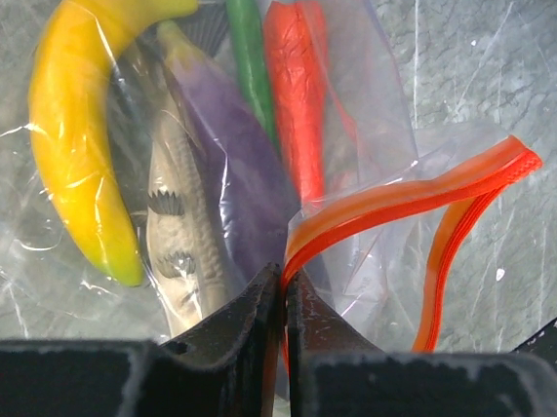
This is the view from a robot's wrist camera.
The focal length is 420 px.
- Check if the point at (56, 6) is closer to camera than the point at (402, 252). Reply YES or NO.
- YES
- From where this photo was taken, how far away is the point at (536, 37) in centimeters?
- Approximately 31.3 cm
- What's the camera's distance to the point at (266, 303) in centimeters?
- Approximately 10.5 cm
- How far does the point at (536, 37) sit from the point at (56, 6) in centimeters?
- Approximately 32.5 cm
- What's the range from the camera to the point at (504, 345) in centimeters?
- Approximately 34.4 cm
